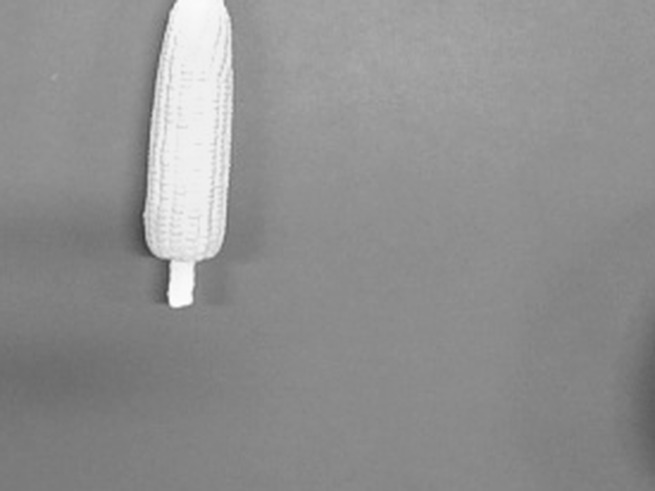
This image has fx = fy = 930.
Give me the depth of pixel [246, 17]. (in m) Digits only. 0.564
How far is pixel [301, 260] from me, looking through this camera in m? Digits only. 0.590
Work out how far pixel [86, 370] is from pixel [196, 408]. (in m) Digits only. 0.076
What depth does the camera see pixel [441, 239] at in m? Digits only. 0.598
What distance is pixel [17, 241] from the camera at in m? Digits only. 0.567
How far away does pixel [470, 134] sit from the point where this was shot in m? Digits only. 0.590
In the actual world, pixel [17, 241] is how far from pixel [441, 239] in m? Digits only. 0.269
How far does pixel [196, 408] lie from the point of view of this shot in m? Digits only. 0.596
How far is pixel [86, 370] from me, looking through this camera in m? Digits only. 0.584
